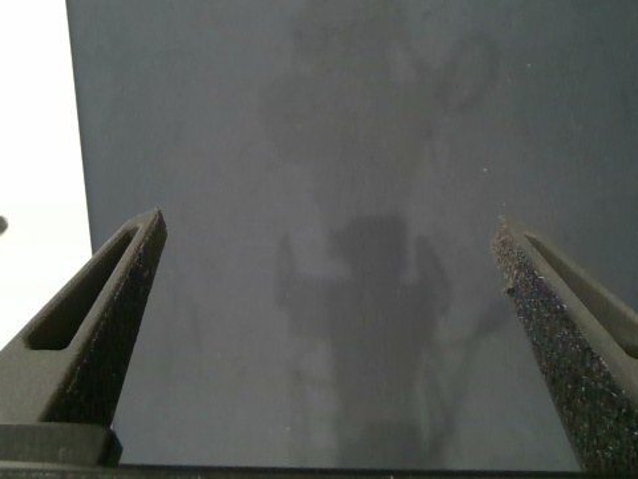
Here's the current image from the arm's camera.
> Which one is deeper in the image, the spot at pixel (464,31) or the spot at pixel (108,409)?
the spot at pixel (464,31)
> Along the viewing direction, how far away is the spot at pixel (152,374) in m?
~0.369 metres
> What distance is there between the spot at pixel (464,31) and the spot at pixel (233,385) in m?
~0.330 metres
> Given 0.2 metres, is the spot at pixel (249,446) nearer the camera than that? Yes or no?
no
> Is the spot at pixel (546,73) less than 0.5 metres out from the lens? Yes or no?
yes
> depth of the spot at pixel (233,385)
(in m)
~0.361 metres
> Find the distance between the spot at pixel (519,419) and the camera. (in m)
~0.335 metres
